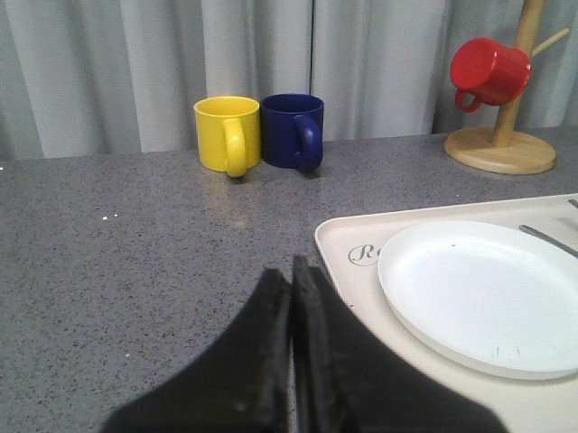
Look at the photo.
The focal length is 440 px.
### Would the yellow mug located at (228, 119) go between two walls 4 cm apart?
No

